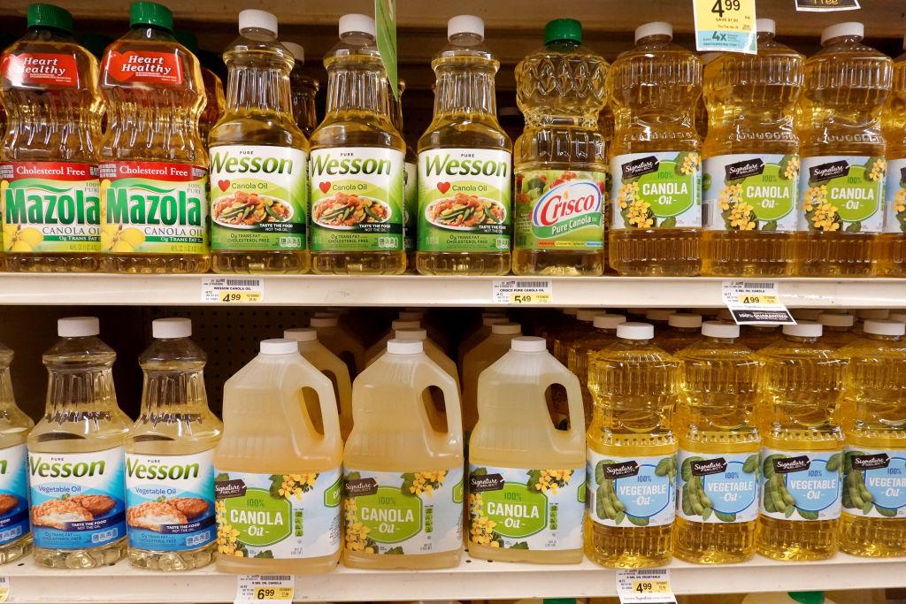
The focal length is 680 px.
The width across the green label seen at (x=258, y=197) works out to 10.6 cm.
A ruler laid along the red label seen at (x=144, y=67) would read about 8.0 cm.
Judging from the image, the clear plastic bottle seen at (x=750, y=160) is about 28.1 cm long.
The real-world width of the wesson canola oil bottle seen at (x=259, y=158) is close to 10.0 cm.
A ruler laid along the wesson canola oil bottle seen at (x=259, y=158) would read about 27.0 cm.
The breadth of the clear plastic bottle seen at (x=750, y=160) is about 10.4 cm.
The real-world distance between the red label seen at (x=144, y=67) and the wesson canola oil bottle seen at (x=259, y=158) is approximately 16.0 cm.
